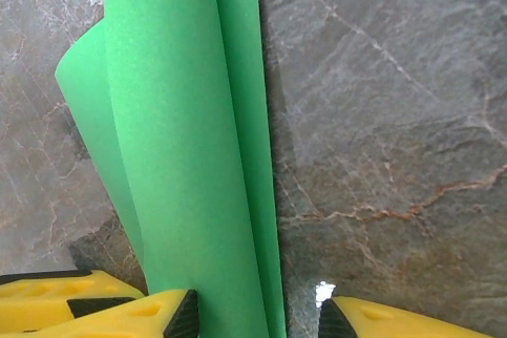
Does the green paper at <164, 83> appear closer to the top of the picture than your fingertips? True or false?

true

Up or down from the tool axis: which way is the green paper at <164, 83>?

up

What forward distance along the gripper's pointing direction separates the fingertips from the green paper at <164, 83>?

about 0.2 in

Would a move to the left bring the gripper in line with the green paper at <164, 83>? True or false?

true

